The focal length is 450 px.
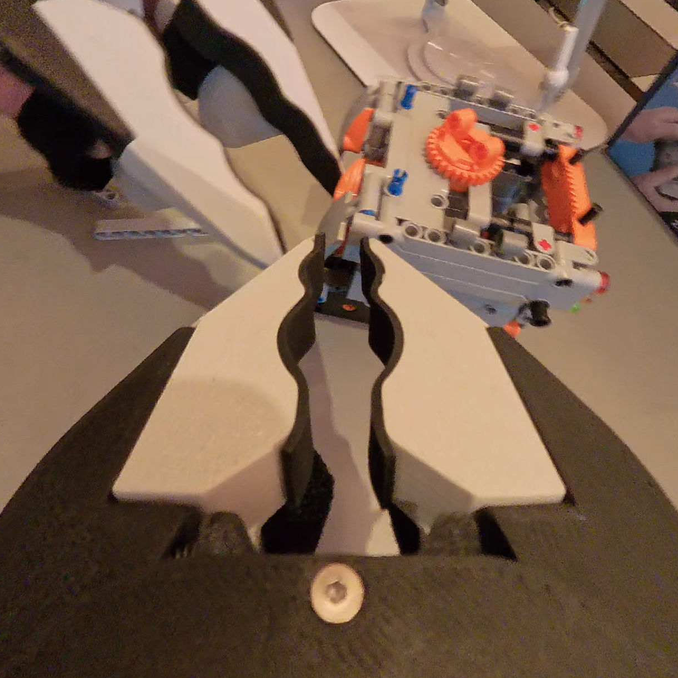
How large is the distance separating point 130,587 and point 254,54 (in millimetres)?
162

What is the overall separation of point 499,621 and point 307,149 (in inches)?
6.34

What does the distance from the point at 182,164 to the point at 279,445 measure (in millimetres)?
97

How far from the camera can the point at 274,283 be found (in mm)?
107

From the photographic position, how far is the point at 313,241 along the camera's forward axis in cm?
12.4

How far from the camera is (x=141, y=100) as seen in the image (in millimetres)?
123

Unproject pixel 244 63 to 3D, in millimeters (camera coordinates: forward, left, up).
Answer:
(155, 35, 103)

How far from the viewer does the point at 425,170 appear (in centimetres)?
16.2

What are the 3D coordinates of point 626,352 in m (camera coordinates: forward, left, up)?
(0.259, -0.164, -0.005)

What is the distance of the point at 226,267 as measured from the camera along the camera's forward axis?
241mm

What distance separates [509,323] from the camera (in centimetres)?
18.4

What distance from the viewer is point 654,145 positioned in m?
0.29

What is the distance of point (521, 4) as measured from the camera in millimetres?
408

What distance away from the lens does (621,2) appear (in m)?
0.44

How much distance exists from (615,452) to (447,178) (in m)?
0.12

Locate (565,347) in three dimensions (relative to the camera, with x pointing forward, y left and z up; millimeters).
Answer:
(255, -127, -2)
